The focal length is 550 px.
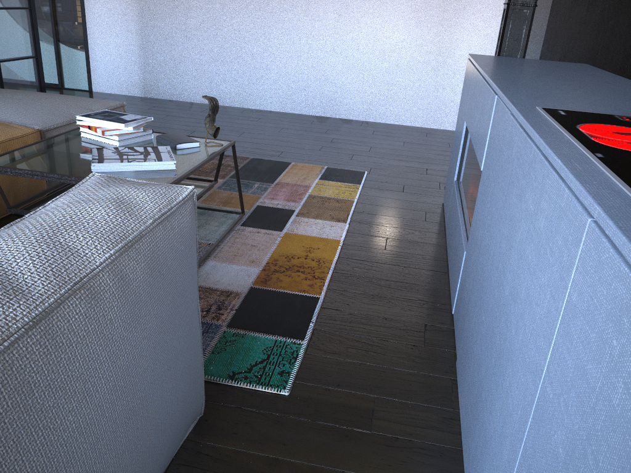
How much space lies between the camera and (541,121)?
123 cm

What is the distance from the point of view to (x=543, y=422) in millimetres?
791

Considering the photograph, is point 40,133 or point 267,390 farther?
point 40,133

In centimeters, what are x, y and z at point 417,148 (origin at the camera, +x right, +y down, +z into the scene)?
(83, -75, 444)

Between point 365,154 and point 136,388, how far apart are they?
3.36 meters

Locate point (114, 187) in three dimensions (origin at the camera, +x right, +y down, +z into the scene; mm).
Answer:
(-428, -112, 1167)

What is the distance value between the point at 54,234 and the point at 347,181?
2.63m

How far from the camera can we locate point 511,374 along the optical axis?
1015 millimetres

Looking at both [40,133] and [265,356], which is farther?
[40,133]

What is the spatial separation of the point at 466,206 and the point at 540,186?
4.05 feet

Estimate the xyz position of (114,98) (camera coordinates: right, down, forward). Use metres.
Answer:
(-1.99, -1.40, 5.42)

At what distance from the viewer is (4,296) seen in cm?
76

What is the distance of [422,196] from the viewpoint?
10.9ft

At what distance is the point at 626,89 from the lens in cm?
191

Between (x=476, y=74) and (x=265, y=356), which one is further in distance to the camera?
(x=476, y=74)

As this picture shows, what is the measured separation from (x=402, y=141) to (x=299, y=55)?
1.38 m

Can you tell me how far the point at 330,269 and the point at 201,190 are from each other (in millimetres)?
735

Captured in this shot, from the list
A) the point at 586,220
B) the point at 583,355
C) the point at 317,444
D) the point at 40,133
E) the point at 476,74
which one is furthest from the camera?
the point at 40,133

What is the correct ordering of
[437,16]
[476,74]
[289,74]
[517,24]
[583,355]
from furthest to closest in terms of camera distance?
[289,74] → [437,16] → [517,24] → [476,74] → [583,355]

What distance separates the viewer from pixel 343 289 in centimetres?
219

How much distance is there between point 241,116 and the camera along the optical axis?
5.10m

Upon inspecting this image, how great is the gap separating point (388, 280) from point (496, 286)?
1015 mm

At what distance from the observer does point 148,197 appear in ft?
3.74
